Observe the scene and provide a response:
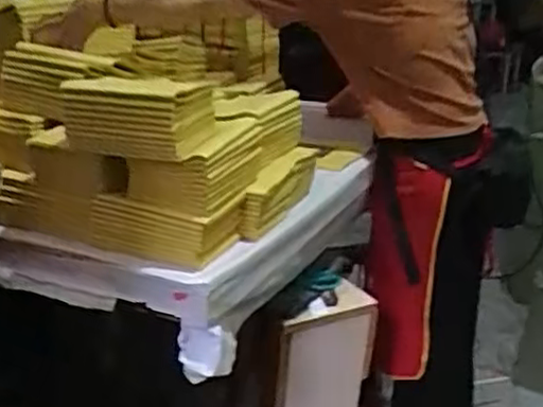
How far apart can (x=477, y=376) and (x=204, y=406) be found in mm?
906

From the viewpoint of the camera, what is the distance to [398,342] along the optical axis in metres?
1.501

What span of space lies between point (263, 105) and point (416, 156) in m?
0.433

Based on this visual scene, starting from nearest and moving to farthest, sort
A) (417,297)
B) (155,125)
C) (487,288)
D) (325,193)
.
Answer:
(155,125)
(325,193)
(417,297)
(487,288)

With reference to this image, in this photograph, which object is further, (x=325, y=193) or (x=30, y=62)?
(x=325, y=193)

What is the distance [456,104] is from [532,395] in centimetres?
104.3

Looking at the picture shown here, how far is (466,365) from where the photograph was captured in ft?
5.612

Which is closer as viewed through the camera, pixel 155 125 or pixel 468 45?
pixel 155 125

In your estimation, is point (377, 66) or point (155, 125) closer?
point (155, 125)

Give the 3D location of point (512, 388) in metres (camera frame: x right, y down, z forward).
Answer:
(0.654, 0.502, 2.041)

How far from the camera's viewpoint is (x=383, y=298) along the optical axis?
4.914ft

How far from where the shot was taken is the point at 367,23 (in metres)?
1.387

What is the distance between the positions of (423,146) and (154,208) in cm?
64.8

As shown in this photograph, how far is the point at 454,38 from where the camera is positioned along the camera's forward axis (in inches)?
55.75

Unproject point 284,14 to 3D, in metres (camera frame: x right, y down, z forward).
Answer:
(0.028, -0.407, 1.606)

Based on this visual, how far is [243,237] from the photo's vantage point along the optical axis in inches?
39.47

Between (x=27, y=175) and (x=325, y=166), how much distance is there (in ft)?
1.650

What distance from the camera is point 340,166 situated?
51.23 inches

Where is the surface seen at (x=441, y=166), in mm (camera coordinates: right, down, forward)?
(303, -65, 1335)

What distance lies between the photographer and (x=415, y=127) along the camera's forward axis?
4.426ft

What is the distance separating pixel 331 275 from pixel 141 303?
0.438 meters

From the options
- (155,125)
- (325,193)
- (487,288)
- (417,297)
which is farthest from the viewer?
(487,288)

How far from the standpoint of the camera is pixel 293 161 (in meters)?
1.106
